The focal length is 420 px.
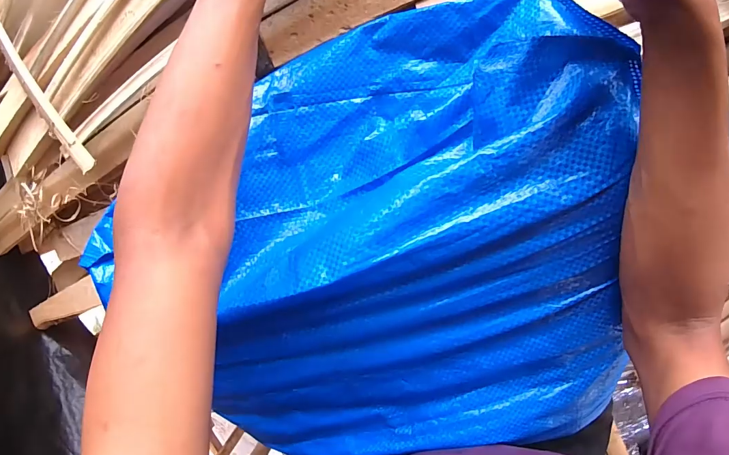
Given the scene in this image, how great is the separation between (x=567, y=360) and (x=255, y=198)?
299mm

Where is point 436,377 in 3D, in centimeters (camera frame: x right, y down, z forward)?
(6.0, 12.9, 34.0)

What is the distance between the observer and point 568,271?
272 millimetres

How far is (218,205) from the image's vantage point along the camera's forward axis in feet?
0.79

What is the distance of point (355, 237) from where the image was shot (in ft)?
0.89

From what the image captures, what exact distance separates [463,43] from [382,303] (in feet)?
0.68

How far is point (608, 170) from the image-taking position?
0.765 ft

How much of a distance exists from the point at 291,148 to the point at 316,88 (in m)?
0.05

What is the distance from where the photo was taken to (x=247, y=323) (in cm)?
32.6

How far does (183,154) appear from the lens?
21.8 centimetres

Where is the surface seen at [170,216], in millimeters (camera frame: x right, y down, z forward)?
(-104, -4, 209)

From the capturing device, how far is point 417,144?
30.5 cm

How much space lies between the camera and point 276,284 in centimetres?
29.4

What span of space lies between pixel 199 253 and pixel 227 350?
0.16 m

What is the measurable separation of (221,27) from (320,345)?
252 millimetres

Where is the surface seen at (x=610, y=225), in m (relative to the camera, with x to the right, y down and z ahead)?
(0.167, 0.002, 0.250)

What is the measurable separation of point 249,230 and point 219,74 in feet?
0.50

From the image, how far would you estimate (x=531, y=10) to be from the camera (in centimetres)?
26.2
